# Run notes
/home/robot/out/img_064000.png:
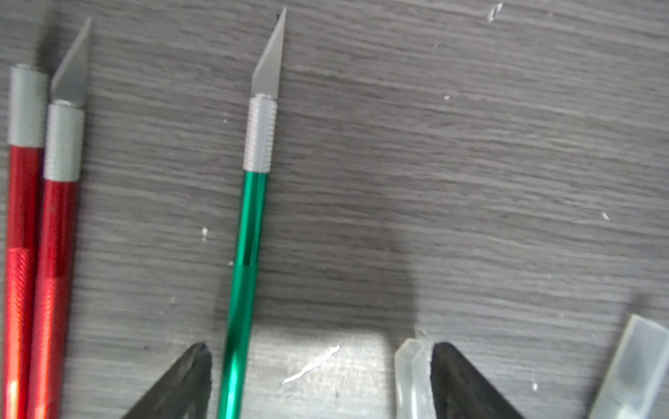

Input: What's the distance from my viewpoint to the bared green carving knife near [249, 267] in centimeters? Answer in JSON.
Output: {"value_cm": 9.5}
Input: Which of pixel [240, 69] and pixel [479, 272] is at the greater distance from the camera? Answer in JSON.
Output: {"value": "pixel [479, 272]"}
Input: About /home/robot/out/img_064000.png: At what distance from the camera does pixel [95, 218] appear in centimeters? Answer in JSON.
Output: {"value_cm": 8.9}
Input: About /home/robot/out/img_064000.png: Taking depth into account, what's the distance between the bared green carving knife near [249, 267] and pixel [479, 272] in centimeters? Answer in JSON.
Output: {"value_cm": 7.7}
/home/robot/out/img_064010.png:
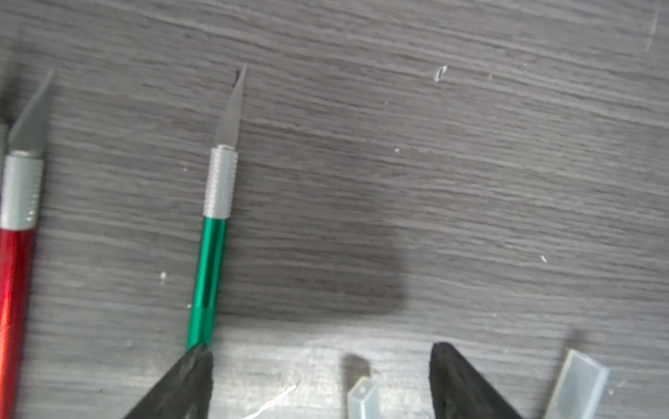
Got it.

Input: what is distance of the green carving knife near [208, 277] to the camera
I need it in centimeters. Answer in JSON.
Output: {"value_cm": 9.5}
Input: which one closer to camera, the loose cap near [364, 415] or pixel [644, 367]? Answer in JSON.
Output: {"value": "loose cap near [364, 415]"}
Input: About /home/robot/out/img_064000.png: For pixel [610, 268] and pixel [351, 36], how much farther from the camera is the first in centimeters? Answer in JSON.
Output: {"value_cm": 2.5}
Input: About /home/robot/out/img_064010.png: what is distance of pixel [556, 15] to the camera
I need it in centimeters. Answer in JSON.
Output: {"value_cm": 10.6}
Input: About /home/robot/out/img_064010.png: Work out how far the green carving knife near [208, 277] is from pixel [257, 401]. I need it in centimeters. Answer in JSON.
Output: {"value_cm": 4.6}
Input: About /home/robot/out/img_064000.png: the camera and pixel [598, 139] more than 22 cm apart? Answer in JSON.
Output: {"value": false}
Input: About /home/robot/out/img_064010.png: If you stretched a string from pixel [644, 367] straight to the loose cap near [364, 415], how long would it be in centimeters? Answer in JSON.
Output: {"value_cm": 11.8}
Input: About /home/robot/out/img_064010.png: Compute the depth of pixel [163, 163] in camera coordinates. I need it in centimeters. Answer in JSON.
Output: {"value_cm": 9.1}
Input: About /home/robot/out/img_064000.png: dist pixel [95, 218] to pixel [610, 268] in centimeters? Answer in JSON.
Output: {"value_cm": 17.2}
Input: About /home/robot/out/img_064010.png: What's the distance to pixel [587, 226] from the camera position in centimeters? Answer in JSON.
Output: {"value_cm": 12.0}
